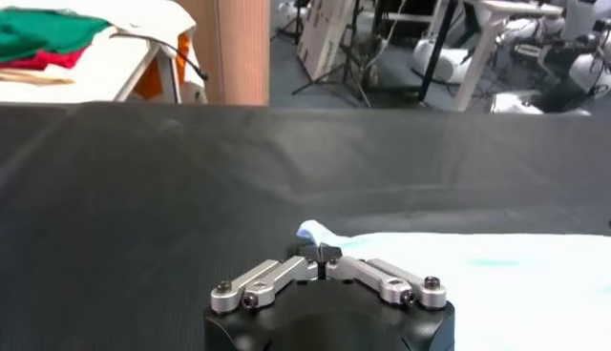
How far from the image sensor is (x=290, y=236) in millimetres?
321
